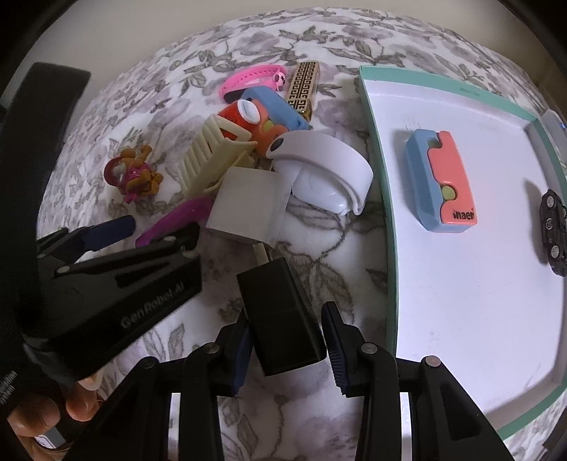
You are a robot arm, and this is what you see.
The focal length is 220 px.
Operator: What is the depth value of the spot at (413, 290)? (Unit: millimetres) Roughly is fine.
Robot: 113 mm
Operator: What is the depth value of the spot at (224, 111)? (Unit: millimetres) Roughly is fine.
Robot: 120 mm
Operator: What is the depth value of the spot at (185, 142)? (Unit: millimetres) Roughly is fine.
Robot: 177 mm
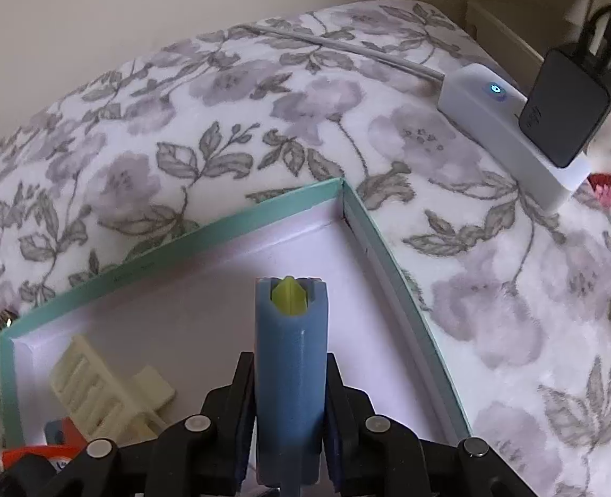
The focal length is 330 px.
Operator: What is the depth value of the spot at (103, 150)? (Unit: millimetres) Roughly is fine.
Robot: 228 mm
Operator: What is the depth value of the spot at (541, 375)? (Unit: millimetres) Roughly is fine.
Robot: 125 mm
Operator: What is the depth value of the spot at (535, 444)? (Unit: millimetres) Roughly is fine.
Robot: 110 mm
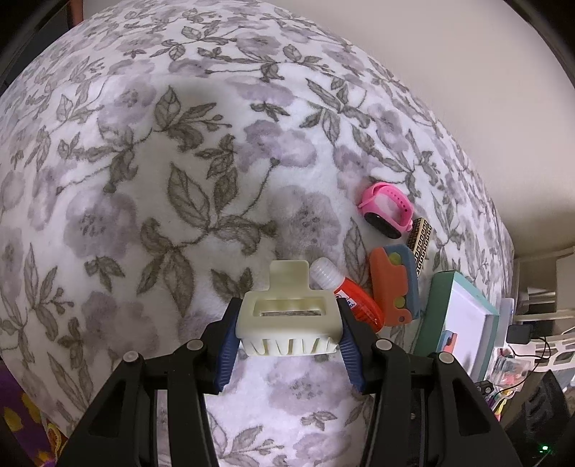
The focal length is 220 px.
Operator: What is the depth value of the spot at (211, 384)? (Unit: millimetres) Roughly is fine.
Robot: 62 mm
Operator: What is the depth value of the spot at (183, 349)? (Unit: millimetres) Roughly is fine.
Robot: 71 mm
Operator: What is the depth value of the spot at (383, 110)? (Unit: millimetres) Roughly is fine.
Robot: 229 mm
